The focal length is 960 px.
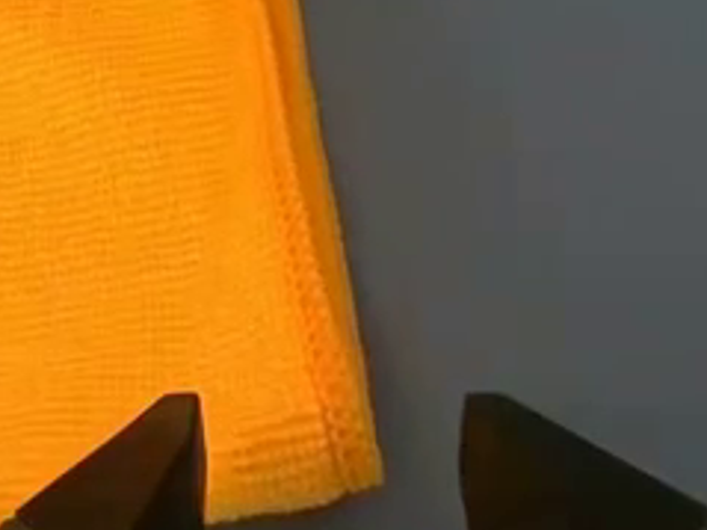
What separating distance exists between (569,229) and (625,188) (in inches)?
0.45

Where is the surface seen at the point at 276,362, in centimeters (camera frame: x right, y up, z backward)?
(-1.2, -1.5, -14.6)

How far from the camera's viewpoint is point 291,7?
16.8 centimetres

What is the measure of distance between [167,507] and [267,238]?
76 mm

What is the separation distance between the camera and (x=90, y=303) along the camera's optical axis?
5.97 inches

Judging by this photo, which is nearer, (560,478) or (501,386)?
(560,478)

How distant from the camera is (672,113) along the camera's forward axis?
16.4 cm

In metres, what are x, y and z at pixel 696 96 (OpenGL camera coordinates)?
(0.056, 0.028, -0.164)

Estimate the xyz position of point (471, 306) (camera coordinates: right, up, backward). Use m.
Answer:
(0.018, -0.007, -0.155)

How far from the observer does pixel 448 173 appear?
0.163 m

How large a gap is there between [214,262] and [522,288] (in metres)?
0.049

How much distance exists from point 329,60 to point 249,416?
0.067 meters

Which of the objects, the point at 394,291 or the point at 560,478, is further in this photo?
the point at 394,291

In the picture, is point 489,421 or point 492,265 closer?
point 489,421

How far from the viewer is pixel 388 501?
0.480ft

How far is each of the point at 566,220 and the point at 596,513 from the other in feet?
0.285

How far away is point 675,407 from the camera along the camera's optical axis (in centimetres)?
14.8

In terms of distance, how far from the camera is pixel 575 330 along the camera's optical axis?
0.153m

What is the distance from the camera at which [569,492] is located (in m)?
0.081

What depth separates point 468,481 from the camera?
10.3 centimetres

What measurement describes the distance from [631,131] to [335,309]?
0.058m
